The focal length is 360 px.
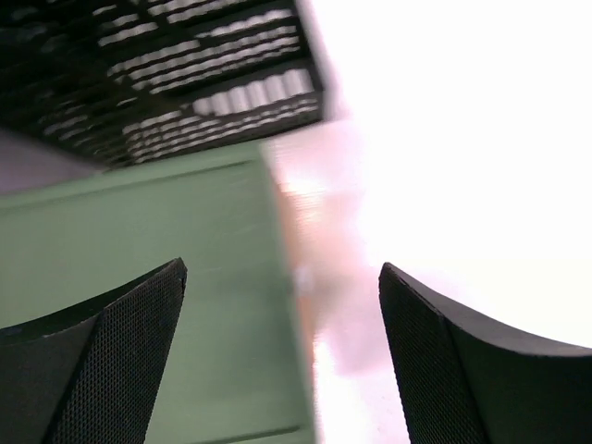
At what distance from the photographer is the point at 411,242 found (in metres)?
0.435

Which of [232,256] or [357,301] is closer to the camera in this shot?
[232,256]

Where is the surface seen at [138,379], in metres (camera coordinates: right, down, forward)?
(-0.047, 0.046, 0.107)

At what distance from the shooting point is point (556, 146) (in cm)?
43.1

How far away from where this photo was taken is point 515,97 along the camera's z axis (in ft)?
1.435

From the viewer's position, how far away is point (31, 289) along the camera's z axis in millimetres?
232

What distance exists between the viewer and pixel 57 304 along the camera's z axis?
23.0 cm

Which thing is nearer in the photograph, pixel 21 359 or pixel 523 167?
pixel 21 359

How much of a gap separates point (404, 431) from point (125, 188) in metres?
0.404

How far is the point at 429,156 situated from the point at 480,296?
177mm

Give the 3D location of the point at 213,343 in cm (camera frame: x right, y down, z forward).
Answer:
(-5.0, 7.3, 22.2)

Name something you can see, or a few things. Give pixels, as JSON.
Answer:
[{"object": "mesh holder", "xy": [166, 74]}]

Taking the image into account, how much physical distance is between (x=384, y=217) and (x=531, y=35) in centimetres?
29.0

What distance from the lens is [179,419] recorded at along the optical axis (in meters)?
0.220

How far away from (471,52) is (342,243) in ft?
0.940

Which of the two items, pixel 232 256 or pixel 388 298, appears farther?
pixel 232 256

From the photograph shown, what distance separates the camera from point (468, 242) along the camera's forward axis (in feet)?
1.412

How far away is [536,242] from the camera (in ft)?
1.394
